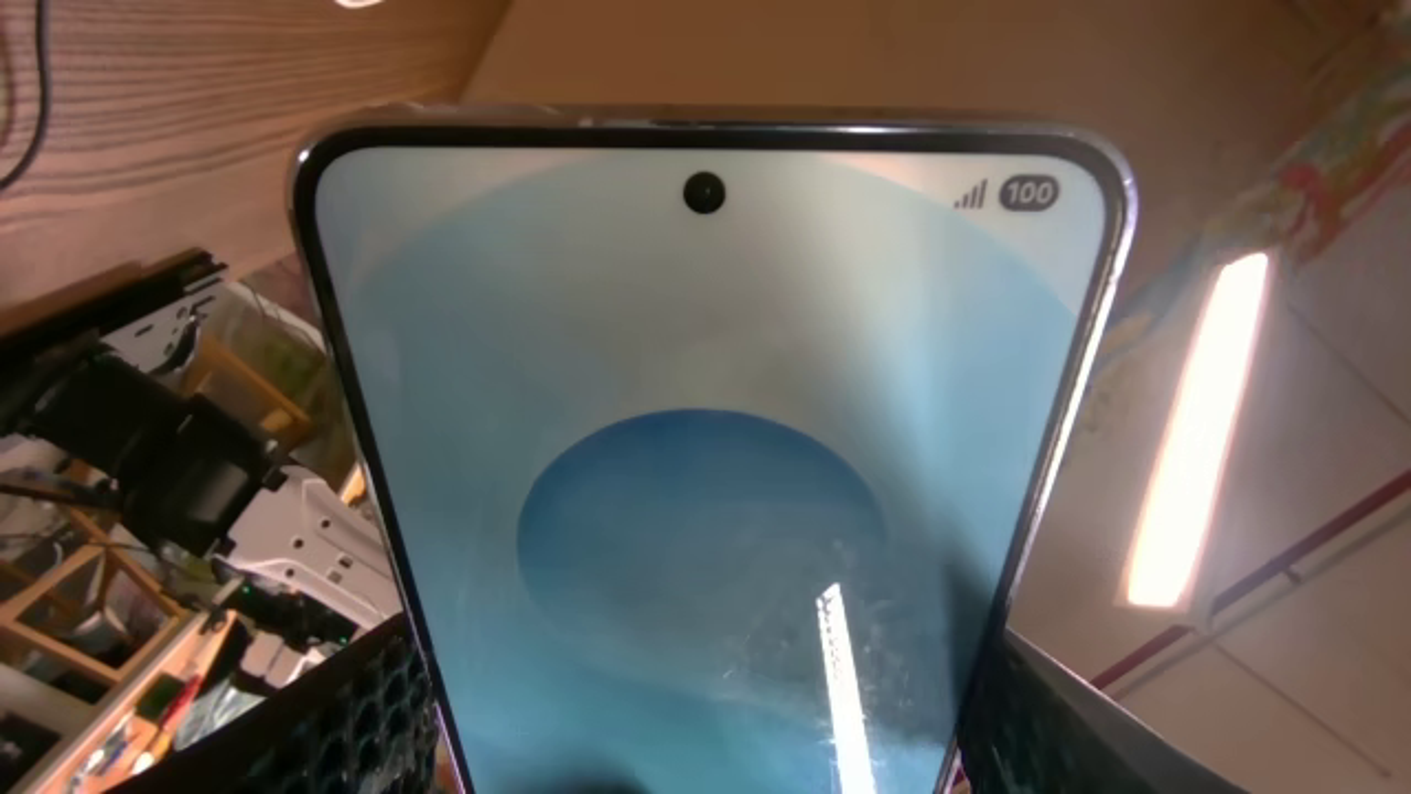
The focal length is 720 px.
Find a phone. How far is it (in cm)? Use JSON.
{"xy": [713, 340], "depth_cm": 6.9}
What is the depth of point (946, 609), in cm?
8.4
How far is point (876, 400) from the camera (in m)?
0.07
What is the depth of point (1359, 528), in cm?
178.0
